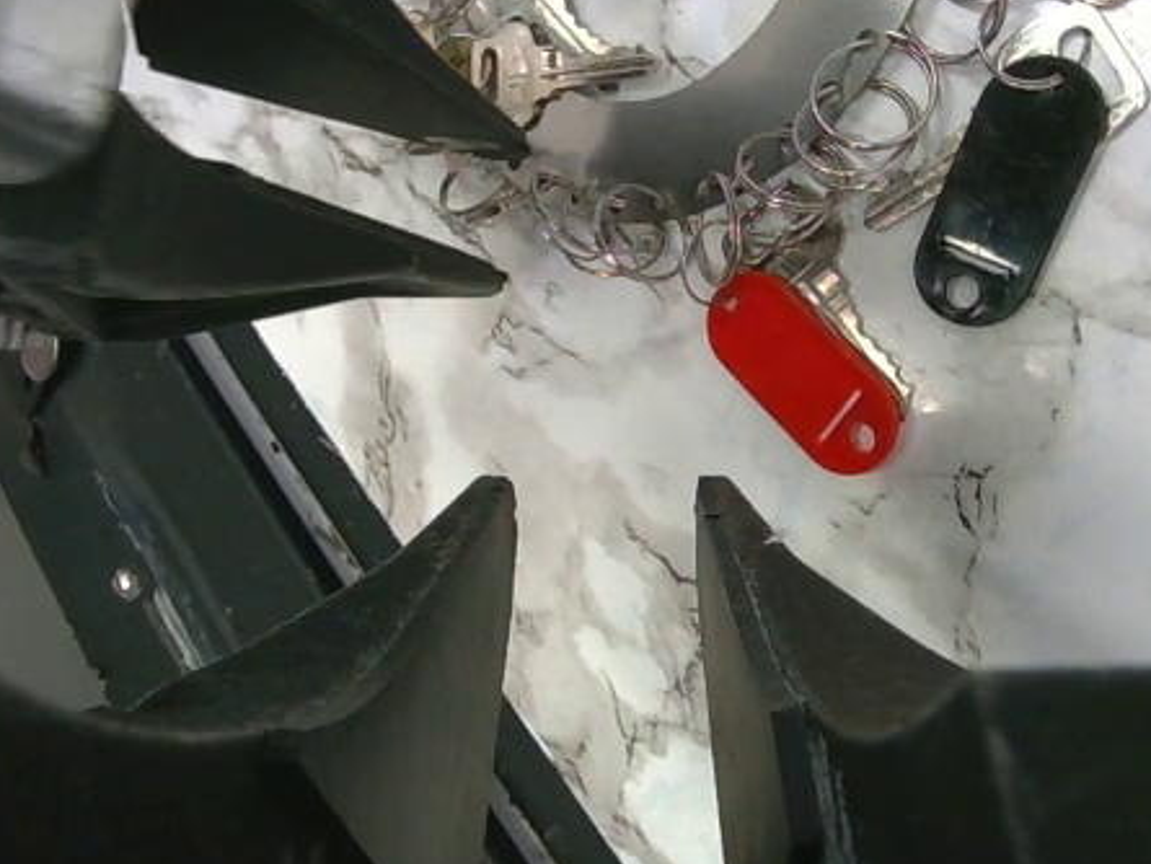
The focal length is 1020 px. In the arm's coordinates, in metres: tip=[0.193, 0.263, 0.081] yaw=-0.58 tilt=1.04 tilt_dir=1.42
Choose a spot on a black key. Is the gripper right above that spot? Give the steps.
Black key: at (1010, 190)
Spot straight below the gripper: (812, 469)
Gap right in the image ≈ 0.041 m
Gap up in the image ≈ 0.051 m
Image right, in the arm's axes = (cos(yaw), sin(yaw)) = (cos(-0.58), sin(-0.58)) = (0.836, -0.548)
Image up, in the arm's axes = (-sin(yaw), cos(yaw)) = (0.548, 0.836)
Move = gap right × image right + gap up × image up = 0.041 × (0.836, -0.548) + 0.051 × (0.548, 0.836) = (0.062, 0.020) m
New position = tip + move = (0.193, 0.263) + (0.062, 0.020) = (0.255, 0.283) m
Distance to move = √(0.062² + 0.020²) = 0.065 m
Lined up (within 0.02 m)? 0.065 ≥ 0.02, so no
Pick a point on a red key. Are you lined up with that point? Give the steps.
Red key: at (805, 371)
Spot straight below the gripper: (812, 469)
Gap right in the image ≈ 0.000 m
Gap up in the image ≈ 0.019 m
Image right, in the arm's axes = (cos(yaw), sin(yaw)) = (cos(-0.58), sin(-0.58)) = (0.836, -0.548)
Image up, in the arm's axes = (-sin(yaw), cos(yaw)) = (0.548, 0.836)
Move = gap right × image right + gap up × image up = 0.000 × (0.836, -0.548) + 0.019 × (0.548, 0.836) = (0.010, 0.016) m
New position = tip + move = (0.193, 0.263) + (0.010, 0.016) = (0.203, 0.279) m
Distance to move = √(0.010² + 0.016²) = 0.019 m
Lined up (within 0.02 m)? 0.019 < 0.02, so yes
